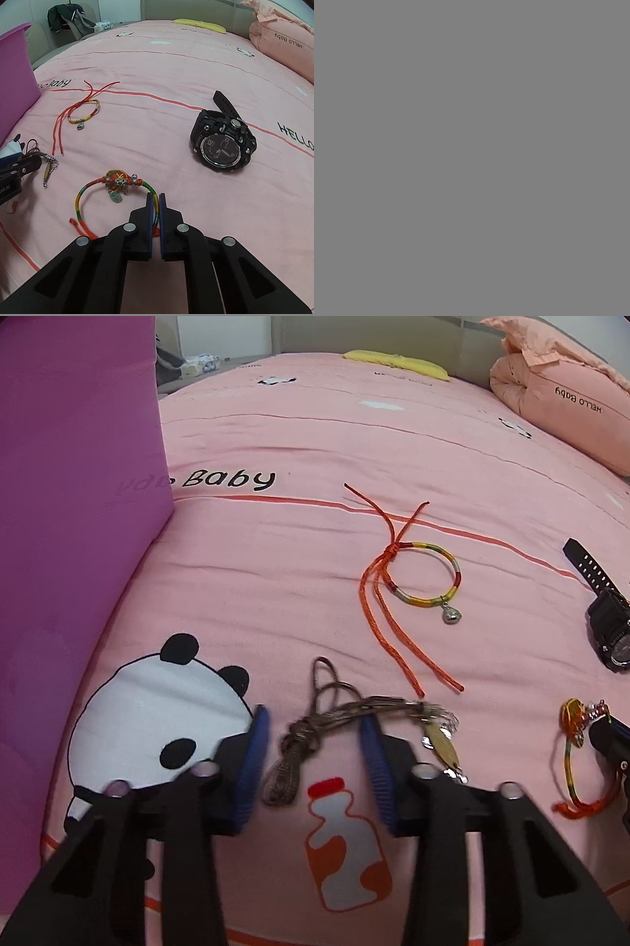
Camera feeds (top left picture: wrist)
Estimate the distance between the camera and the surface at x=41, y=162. Roughly 13.4 cm.
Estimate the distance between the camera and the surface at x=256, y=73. Roughly 30.2 cm.
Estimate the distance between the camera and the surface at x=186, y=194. Roughly 11.9 cm.
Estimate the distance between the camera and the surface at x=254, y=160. Roughly 13.9 cm.
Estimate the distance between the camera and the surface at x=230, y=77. Roughly 25.5 cm.
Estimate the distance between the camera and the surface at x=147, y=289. Roughly 7.4 cm.
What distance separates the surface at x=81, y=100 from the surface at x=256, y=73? Roughly 44.0 cm.
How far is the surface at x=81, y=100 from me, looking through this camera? Roughly 19.8 cm.
